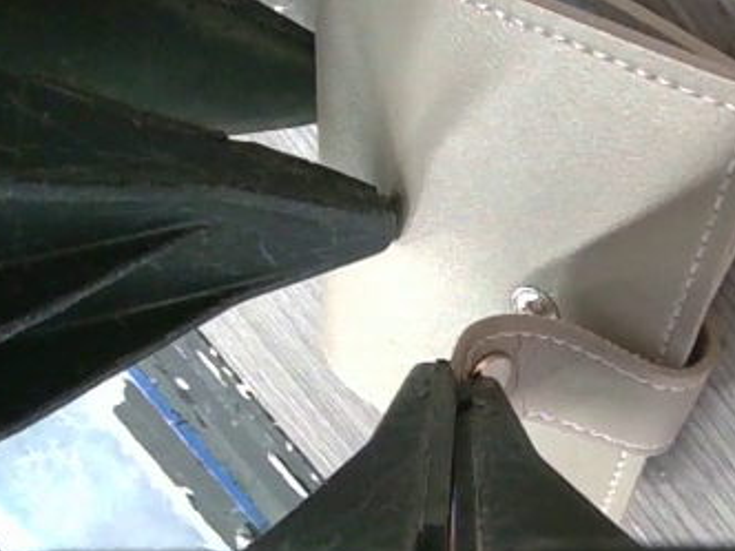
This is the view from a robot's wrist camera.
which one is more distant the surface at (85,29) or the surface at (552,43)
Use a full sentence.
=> Of the surface at (85,29) and the surface at (552,43), the more remote from the camera is the surface at (85,29).
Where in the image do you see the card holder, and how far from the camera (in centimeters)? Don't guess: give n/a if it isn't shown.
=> (523,153), 14 centimeters
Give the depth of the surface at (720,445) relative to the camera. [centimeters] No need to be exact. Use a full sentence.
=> From the viewpoint of this photo, the surface at (720,445) is 17 centimeters away.
